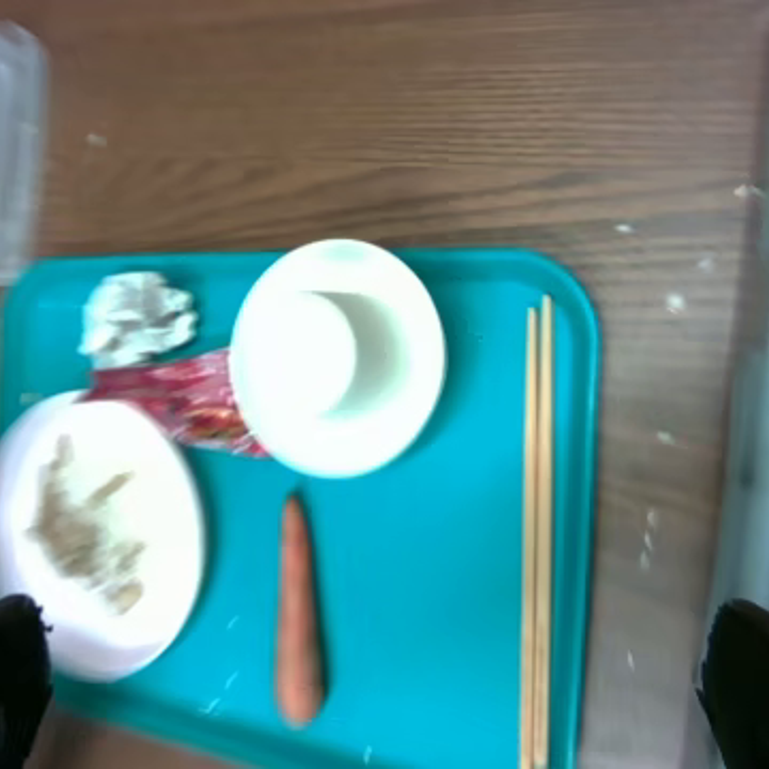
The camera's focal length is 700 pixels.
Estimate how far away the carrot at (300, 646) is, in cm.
39.4
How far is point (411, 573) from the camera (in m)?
0.382
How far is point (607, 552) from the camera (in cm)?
34.2
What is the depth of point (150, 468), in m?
0.445
